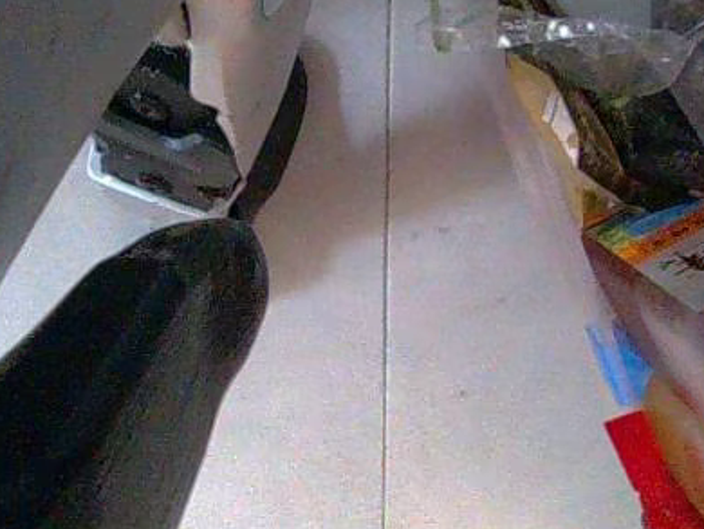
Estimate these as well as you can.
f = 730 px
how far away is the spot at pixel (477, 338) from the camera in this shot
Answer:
Around 57.5 centimeters.
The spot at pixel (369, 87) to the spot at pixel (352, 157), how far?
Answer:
It's about 5.8 centimeters.
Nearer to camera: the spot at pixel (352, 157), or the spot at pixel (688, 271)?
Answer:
The spot at pixel (688, 271) is closest.
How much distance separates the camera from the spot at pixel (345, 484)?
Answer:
Roughly 58.7 centimeters.
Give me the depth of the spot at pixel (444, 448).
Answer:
About 58.1 centimeters from the camera.
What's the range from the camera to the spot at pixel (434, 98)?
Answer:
The spot at pixel (434, 98) sits about 57.4 centimeters away.
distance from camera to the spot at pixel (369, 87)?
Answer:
57.7 centimeters.
